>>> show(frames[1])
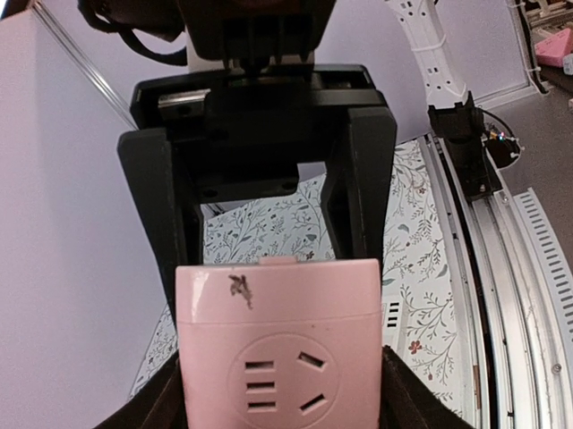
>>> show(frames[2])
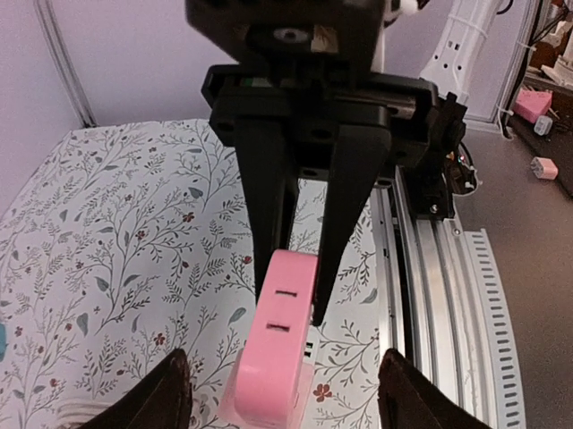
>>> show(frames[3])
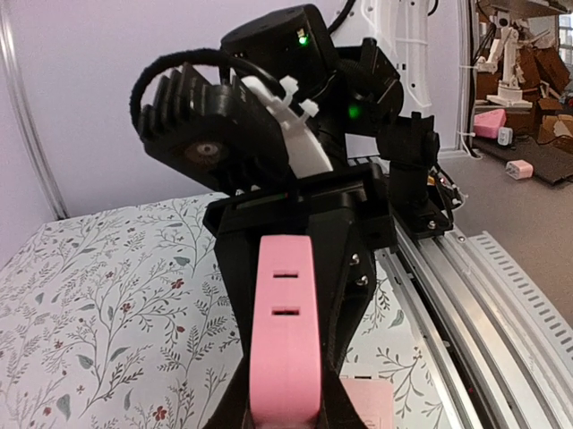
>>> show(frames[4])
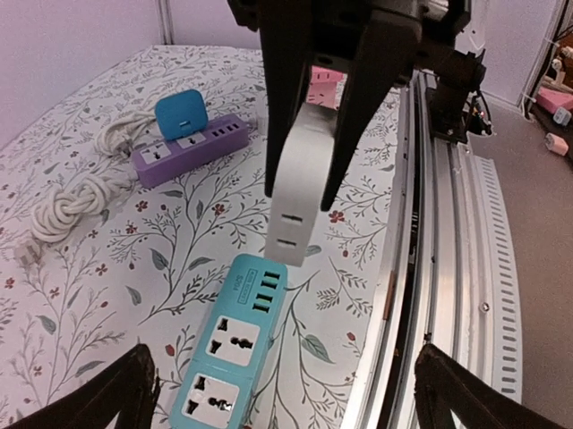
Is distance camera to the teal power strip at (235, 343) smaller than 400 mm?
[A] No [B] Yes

B

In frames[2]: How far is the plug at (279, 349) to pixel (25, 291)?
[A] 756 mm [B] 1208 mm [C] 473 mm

C

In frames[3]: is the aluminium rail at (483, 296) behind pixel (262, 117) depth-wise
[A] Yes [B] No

A

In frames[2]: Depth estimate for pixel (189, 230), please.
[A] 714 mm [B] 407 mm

B

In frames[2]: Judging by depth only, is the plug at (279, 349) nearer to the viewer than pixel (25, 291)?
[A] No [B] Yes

B

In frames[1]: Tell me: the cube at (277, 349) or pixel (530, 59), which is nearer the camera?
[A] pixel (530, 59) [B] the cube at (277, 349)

B

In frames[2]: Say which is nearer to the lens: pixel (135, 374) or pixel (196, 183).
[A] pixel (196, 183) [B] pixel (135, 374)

B

